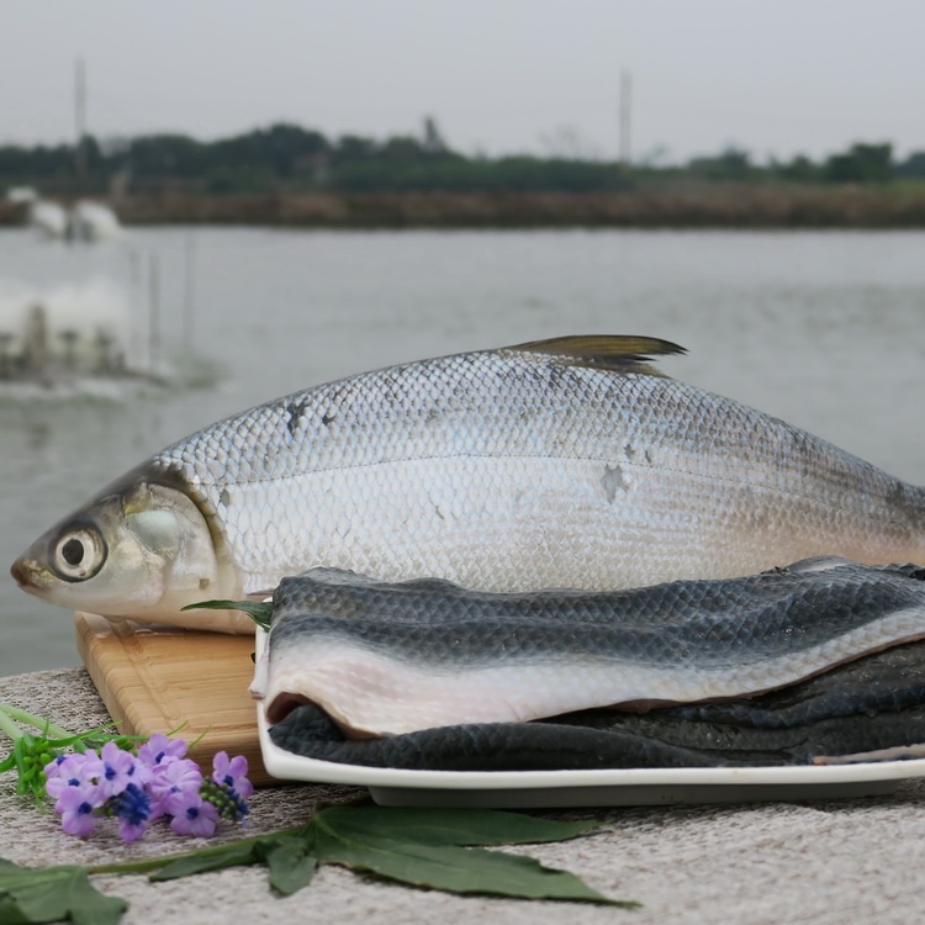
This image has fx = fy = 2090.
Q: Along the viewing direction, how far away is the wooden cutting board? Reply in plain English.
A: From the look of it, the wooden cutting board is 679 millimetres from the camera.
